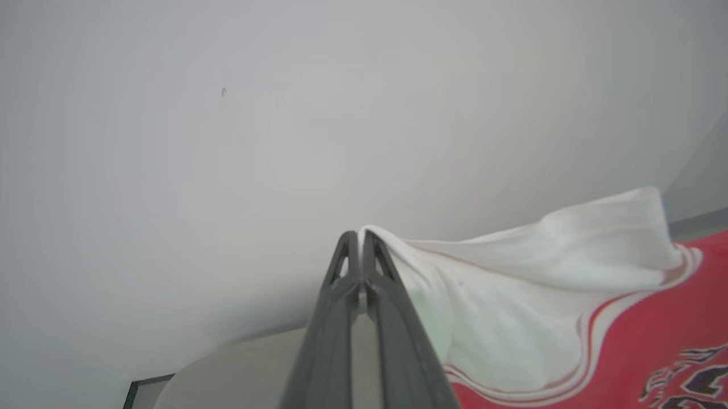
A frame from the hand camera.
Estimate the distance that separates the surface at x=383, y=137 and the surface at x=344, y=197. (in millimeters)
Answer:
102 mm
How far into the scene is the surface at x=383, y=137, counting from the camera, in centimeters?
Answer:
32.6 cm
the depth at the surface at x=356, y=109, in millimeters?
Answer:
302 mm
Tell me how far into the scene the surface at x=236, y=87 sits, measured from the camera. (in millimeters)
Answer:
280 mm
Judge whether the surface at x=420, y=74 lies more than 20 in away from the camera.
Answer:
No
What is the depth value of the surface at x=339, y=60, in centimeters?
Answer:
26.8 cm
